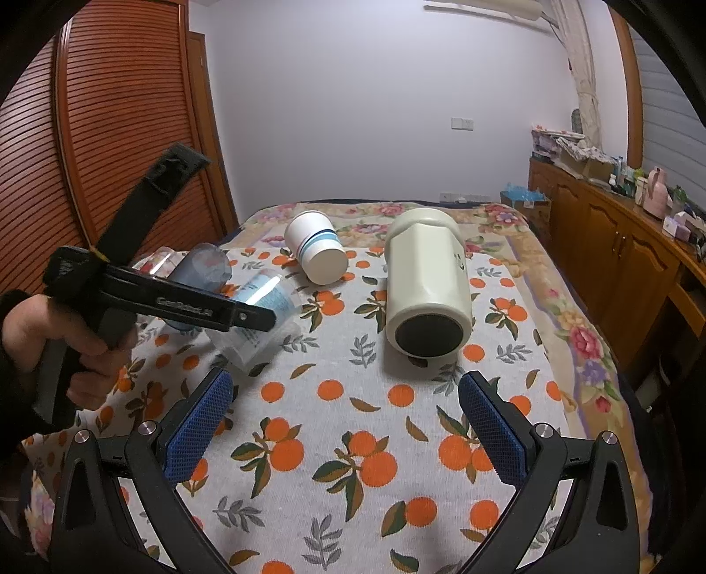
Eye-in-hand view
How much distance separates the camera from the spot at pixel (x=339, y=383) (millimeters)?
215 millimeters
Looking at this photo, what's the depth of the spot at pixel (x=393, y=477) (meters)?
0.148 meters
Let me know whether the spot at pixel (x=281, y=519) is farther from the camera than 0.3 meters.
No
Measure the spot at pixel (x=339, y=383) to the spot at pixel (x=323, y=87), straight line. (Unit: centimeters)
211.8 centimeters
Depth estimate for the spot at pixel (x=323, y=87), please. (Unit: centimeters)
159.2 centimeters
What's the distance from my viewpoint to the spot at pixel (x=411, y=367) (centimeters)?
22.1 centimeters
